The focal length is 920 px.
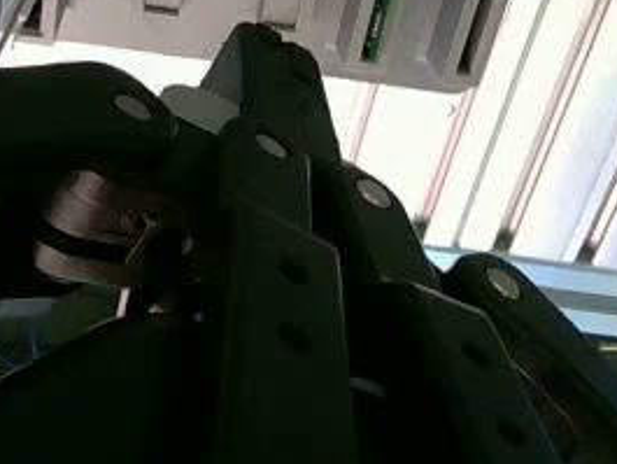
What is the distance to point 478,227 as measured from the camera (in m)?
0.411

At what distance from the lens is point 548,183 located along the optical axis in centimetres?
40.1

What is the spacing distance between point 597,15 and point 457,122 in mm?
66

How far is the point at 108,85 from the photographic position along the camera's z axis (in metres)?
0.112

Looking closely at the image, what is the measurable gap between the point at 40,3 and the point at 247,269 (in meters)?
0.229

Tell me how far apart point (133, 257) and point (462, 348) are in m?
0.041

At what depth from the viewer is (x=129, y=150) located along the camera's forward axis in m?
0.107

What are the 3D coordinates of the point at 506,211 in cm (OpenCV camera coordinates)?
(8.4, -1.0, 40.8)

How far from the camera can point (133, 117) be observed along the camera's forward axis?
0.110 metres

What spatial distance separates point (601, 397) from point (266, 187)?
44mm

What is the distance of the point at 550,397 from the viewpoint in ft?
0.361

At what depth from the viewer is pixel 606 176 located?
0.402 m

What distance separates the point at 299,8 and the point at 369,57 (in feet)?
0.100

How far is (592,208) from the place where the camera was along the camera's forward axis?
0.411 m

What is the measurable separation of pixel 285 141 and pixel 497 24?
22.2 cm

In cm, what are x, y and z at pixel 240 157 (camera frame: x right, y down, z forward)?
(-0.9, -0.9, 11.5)

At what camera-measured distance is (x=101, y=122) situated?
10.5 centimetres

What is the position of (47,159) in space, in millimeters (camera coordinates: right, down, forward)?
(-29, -8, 100)
